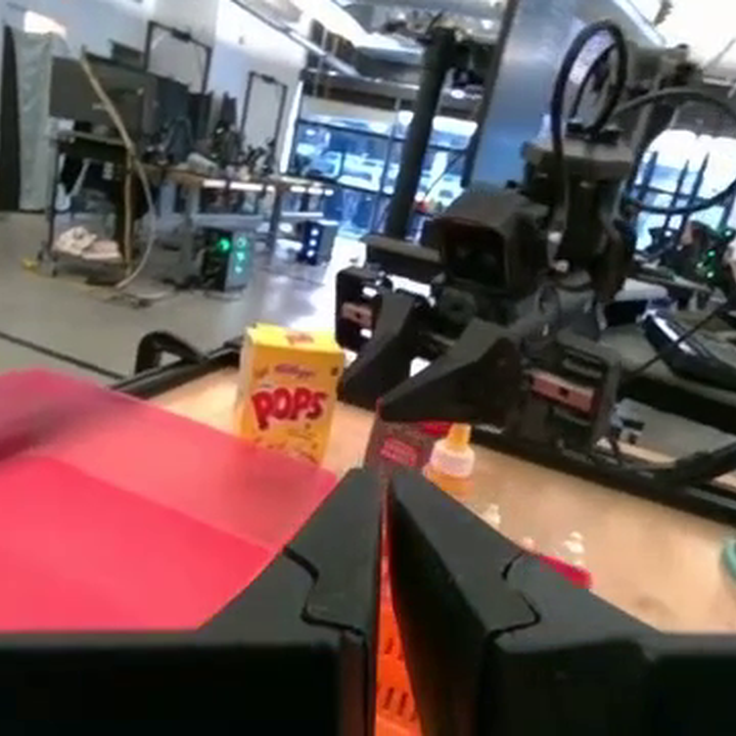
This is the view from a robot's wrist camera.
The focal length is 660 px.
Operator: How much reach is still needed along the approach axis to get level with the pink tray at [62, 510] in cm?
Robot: 28.3 centimetres ahead.
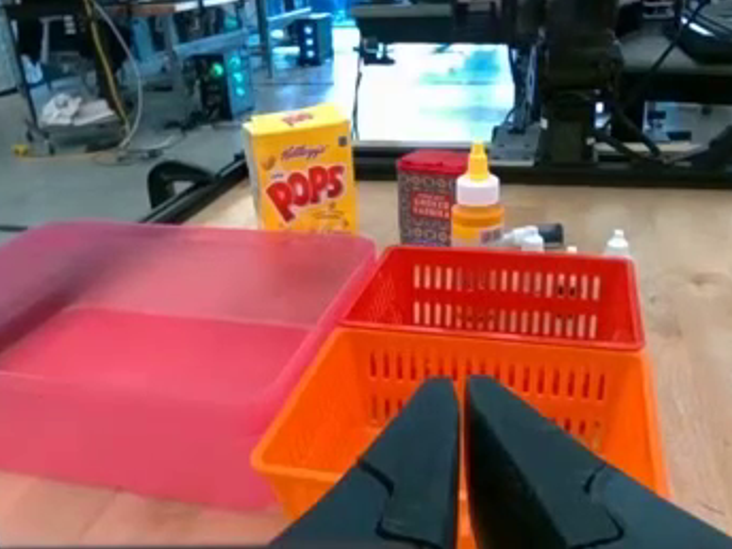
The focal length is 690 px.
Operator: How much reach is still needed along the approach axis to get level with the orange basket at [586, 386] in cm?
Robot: 19.0 centimetres ahead.
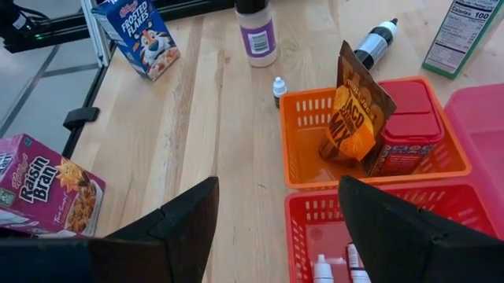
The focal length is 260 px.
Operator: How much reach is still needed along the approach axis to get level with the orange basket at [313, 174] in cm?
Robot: 16.2 centimetres ahead.
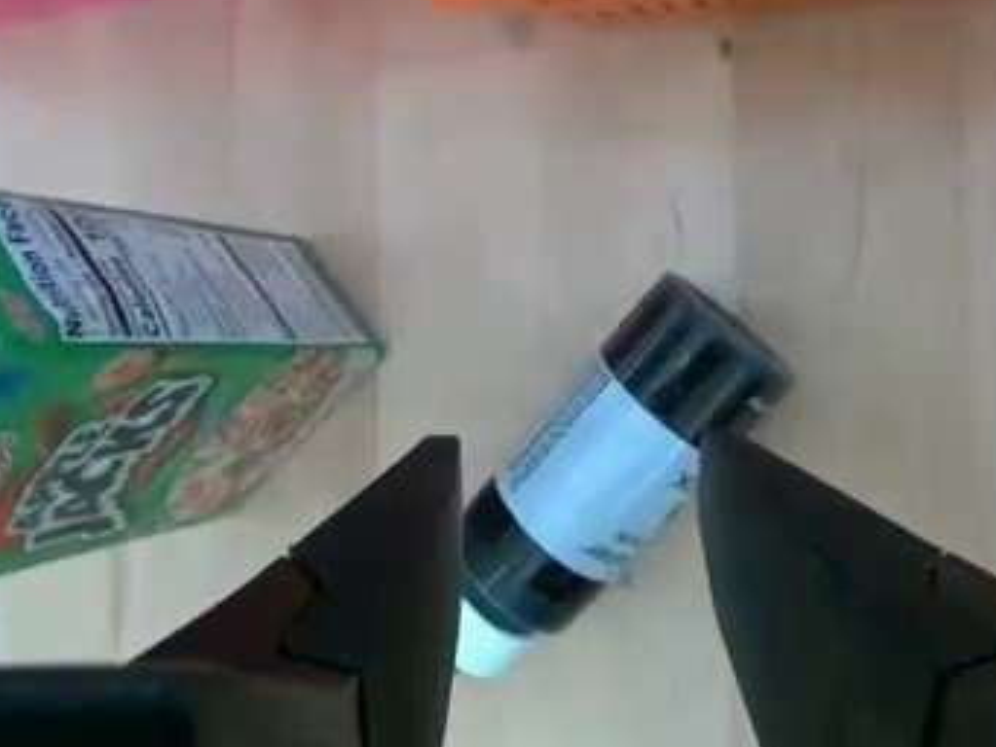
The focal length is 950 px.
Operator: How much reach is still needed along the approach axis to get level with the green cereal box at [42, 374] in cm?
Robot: 4.7 centimetres ahead.
